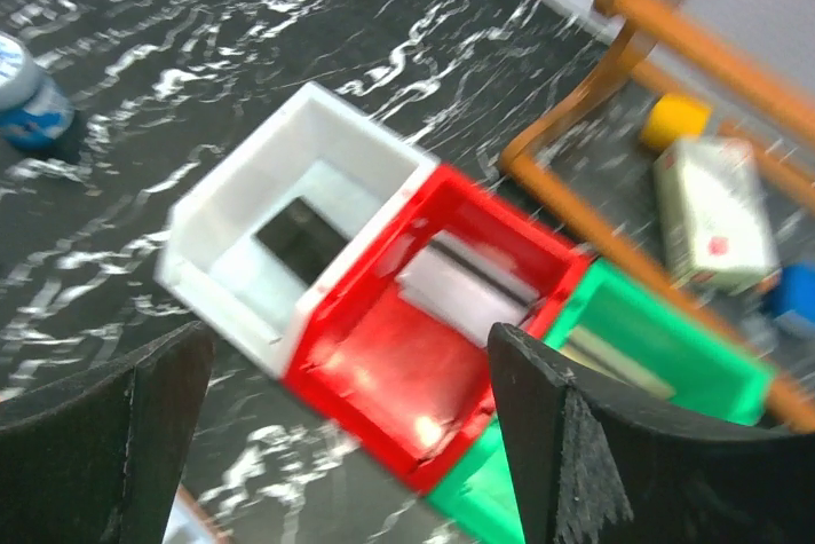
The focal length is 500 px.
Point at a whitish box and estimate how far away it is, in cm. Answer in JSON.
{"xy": [715, 213], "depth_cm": 35.9}
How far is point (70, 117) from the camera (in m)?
0.448
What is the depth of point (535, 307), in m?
0.358
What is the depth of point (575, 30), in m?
0.506
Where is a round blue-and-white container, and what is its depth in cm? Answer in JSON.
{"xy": [2, 80], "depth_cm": 38.3}
